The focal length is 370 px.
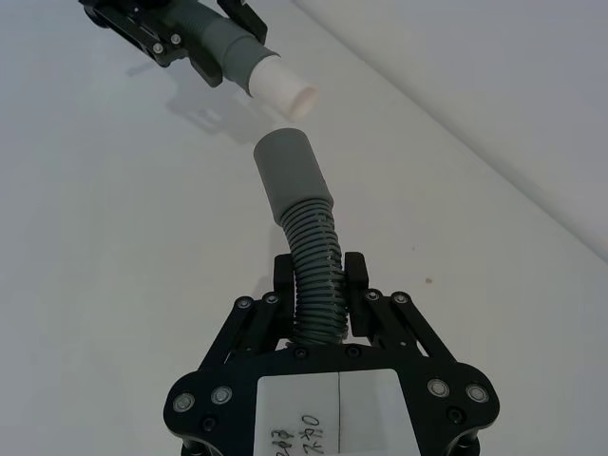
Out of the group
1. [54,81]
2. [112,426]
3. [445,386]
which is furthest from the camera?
[54,81]

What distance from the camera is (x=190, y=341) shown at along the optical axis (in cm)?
24.3

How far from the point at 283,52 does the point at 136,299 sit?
31.9cm

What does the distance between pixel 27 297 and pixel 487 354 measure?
31.9 cm

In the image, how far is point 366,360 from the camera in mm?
113

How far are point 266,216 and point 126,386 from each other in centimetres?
15.3

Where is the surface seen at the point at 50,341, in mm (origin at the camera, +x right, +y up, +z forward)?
(-162, -73, 235)

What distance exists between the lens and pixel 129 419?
0.217 meters

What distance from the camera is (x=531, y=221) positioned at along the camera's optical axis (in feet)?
1.094

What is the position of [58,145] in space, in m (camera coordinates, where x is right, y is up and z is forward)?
(-0.214, 0.071, 0.319)

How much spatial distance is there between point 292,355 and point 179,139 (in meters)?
0.275

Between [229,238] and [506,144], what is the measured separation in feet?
0.943

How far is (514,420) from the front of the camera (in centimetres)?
24.0

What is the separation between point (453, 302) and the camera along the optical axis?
0.281 m

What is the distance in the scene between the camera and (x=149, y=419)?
0.714ft

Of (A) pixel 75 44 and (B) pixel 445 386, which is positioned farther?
(A) pixel 75 44

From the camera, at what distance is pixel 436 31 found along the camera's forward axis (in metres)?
0.375

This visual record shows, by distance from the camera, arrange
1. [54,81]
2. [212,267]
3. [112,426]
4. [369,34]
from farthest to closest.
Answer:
[369,34], [54,81], [212,267], [112,426]

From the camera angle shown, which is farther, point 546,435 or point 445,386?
point 546,435

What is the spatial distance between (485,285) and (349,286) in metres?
0.184

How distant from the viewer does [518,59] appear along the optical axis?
1.074 feet

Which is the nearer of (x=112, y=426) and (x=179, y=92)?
(x=112, y=426)

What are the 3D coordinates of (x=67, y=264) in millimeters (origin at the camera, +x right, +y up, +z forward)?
(-170, -26, 264)
